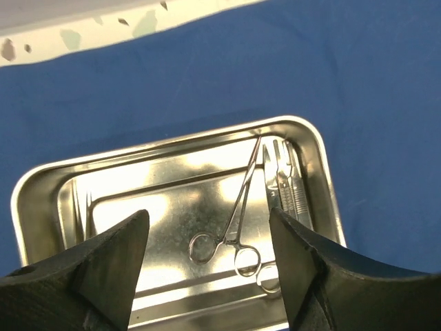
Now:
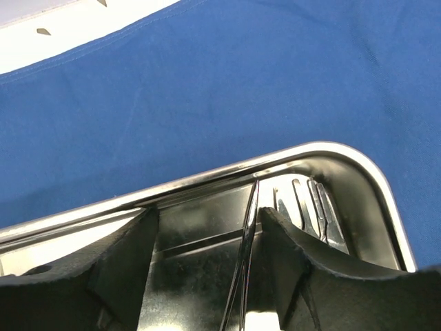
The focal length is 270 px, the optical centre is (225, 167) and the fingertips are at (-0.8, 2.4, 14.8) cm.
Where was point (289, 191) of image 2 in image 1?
[271, 146]
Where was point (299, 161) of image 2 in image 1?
[278, 127]
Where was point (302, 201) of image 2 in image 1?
[278, 153]
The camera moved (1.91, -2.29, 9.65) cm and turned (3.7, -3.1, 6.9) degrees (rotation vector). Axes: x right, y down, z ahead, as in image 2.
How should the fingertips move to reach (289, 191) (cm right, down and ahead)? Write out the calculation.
Match in image 1: (271, 146)
Lens distortion: small
Without the rotation = (271, 146) rotated by (-3.7, 3.1, -6.9) degrees = (284, 157)
Disparity in y = 157 - 191 = -34 px
Pixels from centre = 157 - 167 = -10 px
Depth = (focal length * move down - pixels from centre * move ahead) / disparity = (270 * (-2.29) - (-10) * 9.65) / (-34) = (-618.3 - (-96.5)) / (-34) = -521.8 / (-34) = 15.3 cm
Right of the camera = (x - centre x) * depth / focal length = (289 - 225) * 15.3 / 270 = 3.6 cm
Down from the camera = (y - centre y) * depth / focal length = (191 - 167) * 15.3 / 270 = 1.4 cm
From the fingertips = (right, down, depth) - fingertips = (3.6, 1.4, 15.3) - (-0.8, 2.4, 14.8) = (4.4, -1.0, 0.5) cm
Between the fingers? maybe
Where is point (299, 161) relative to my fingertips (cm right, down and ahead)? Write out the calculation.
Match in image 1: (278, 127)
Lens distortion: small
Without the rotation = (278, 127) rotated by (-3.7, 3.1, -6.9) degrees = (289, 137)
Disparity in y = 137 - 161 = -24 px
Pixels from centre = 137 - 167 = -30 px
Depth = (focal length * move down - pixels from centre * move ahead) / disparity = (270 * (-2.29) - (-30) * 9.65) / (-24) = (-618.3 - (-289.5)) / (-24) = -328.8 / (-24) = 13.7 cm
Right of the camera = (x - centre x) * depth / focal length = (299 - 225) * 13.7 / 270 = 3.8 cm
Down from the camera = (y - centre y) * depth / focal length = (161 - 167) * 13.7 / 270 = -0.3 cm
From the fingertips = (right, down, depth) - fingertips = (3.8, -0.3, 13.7) - (-0.8, 2.4, 14.8) = (4.6, -2.7, -1.1) cm
Between the fingers? no
